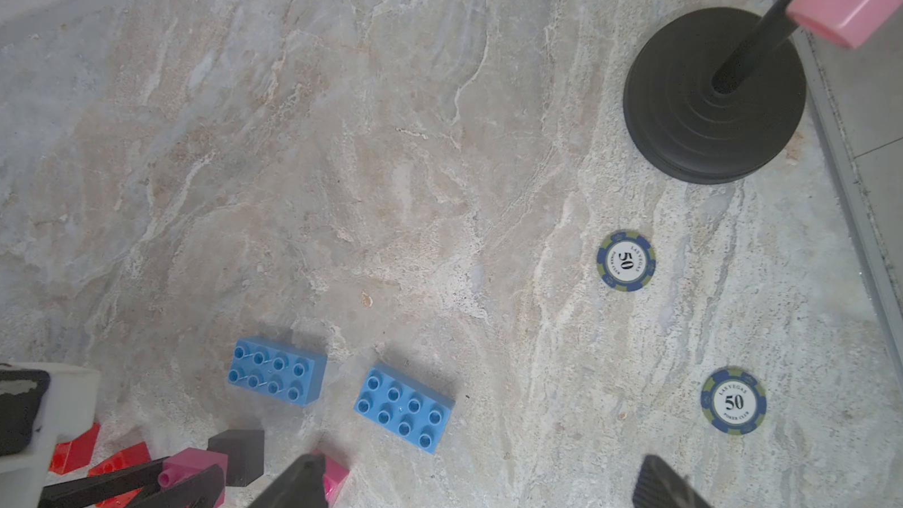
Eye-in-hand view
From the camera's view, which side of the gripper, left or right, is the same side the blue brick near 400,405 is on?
left
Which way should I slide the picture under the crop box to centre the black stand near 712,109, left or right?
left
